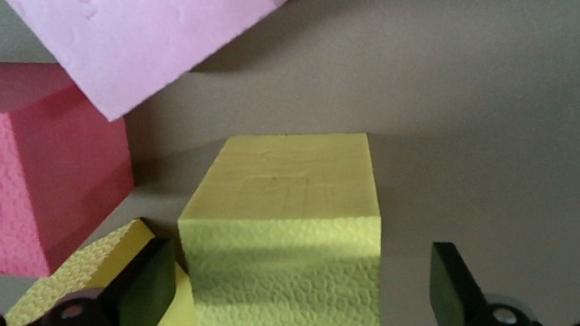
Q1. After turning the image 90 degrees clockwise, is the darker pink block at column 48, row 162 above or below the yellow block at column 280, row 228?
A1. Above

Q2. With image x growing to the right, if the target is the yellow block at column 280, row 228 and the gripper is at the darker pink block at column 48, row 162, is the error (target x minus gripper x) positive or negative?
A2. Positive

